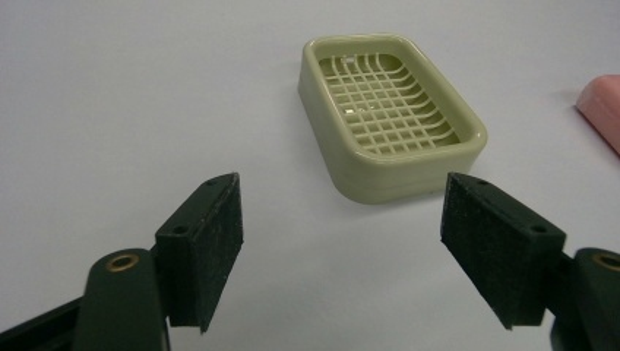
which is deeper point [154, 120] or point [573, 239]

Point [154, 120]

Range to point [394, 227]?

16.9 cm

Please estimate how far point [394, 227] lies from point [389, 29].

21.8 cm

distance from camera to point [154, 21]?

28.4 cm

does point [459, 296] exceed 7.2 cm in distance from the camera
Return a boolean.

True

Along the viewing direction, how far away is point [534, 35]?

32.2 cm

